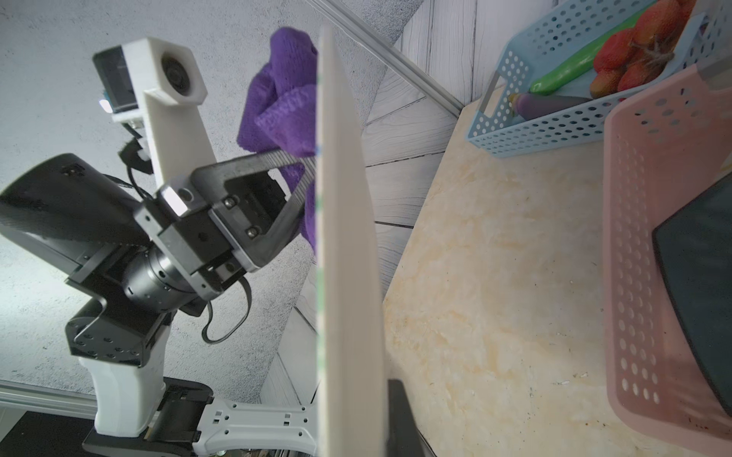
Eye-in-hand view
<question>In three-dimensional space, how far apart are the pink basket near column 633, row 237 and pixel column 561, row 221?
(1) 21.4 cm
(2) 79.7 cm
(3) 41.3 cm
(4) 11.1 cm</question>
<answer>4</answer>
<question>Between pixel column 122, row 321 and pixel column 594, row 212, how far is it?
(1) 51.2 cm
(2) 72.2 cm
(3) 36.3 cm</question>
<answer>1</answer>
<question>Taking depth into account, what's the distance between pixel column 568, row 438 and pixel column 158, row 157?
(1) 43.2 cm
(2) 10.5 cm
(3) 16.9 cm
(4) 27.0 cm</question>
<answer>1</answer>
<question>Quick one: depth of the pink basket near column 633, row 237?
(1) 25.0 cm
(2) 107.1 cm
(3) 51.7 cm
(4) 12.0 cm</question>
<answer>1</answer>
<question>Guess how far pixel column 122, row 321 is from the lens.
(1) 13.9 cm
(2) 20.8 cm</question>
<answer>2</answer>
